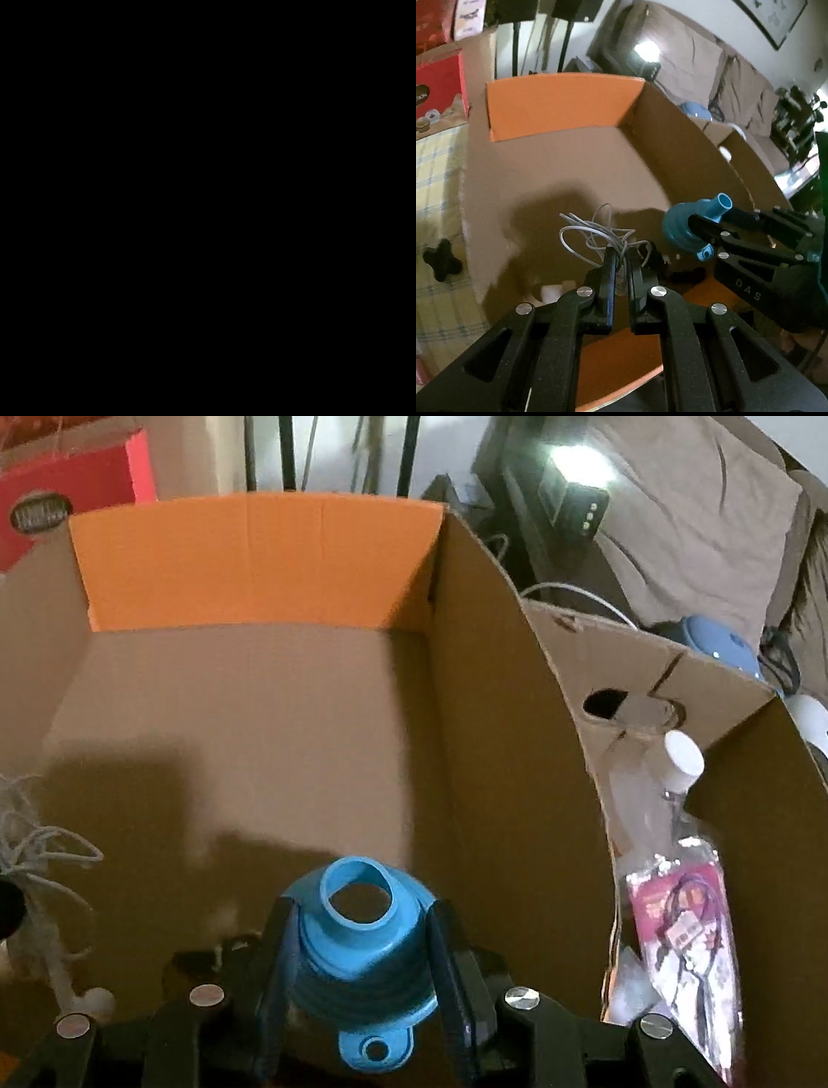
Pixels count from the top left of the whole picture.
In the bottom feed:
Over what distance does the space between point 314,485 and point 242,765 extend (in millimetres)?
958

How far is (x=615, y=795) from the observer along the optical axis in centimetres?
24.0

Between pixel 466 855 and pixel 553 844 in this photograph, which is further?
pixel 466 855

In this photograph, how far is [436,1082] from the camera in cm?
14.3

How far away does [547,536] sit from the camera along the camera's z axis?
19.99 inches

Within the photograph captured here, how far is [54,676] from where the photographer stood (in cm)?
21.1

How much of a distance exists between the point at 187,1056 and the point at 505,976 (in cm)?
6.6

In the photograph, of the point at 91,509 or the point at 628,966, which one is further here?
the point at 91,509

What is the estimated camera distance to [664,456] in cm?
59.3

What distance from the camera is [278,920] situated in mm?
100

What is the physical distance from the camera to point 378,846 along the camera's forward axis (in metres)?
0.20

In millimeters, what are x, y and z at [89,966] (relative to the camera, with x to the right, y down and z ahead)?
(-138, 91, 143)

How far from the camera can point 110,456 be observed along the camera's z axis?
1.302 ft

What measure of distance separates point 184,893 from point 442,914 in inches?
5.03

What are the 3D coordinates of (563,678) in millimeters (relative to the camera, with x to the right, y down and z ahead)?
(101, -50, 293)

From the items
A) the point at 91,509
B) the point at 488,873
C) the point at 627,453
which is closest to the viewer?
the point at 488,873

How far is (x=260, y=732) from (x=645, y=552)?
2.373 feet
